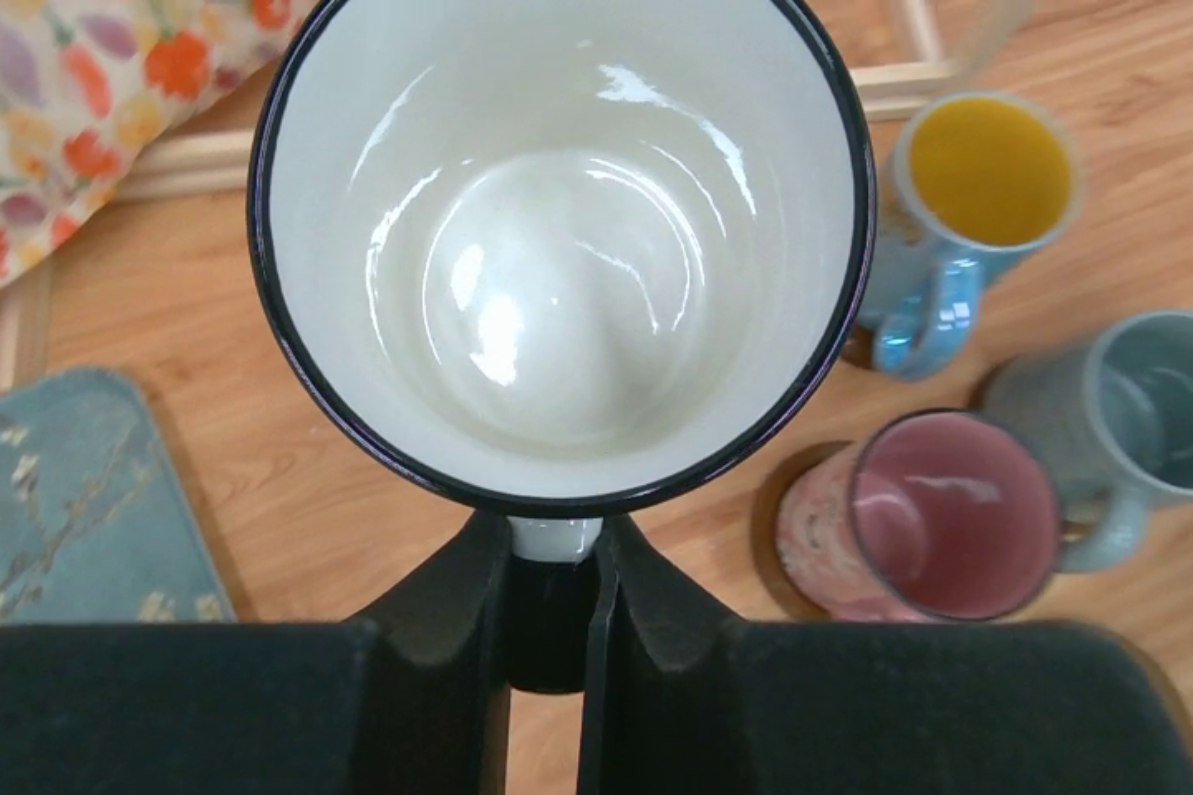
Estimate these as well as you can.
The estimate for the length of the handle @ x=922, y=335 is 7 cm.
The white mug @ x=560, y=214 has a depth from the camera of 12 cm.
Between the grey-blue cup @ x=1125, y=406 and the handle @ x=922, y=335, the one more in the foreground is the handle.
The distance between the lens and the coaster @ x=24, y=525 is 41 cm.
